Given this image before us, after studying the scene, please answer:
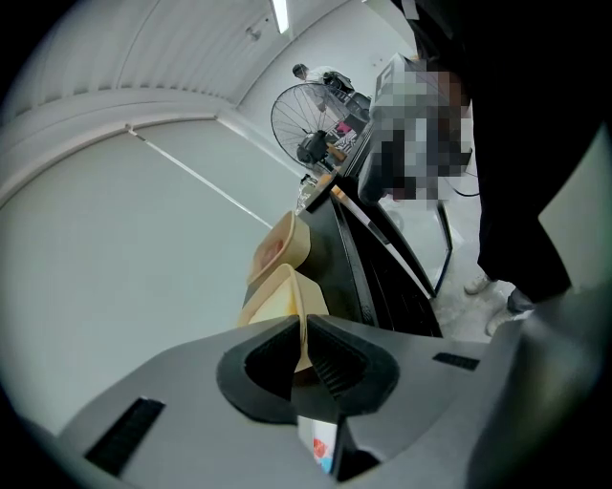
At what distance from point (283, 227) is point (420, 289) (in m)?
0.814

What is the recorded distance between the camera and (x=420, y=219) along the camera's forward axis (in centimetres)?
115.1

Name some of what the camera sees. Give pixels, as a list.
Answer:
- tan oval container (284, 292)

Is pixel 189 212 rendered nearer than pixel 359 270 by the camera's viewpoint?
No

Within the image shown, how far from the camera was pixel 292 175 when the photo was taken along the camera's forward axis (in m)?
2.503

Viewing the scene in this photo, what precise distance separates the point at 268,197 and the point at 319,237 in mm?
1435

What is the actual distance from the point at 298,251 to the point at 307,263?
2.3cm

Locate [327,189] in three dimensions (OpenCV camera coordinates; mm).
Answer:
(53, -120, 295)

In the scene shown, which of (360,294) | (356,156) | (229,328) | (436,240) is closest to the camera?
(360,294)

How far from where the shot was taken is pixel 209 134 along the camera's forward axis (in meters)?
1.381

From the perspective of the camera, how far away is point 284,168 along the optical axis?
7.994 ft

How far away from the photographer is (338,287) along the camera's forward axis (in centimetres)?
16.4

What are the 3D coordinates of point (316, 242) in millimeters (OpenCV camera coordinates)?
(23, -5, 244)

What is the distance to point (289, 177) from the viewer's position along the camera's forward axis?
7.636 ft

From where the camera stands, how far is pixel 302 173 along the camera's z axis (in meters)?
2.693

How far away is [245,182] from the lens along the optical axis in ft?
4.439

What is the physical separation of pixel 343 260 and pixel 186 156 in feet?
5.043

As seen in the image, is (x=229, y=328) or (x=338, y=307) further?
(x=229, y=328)
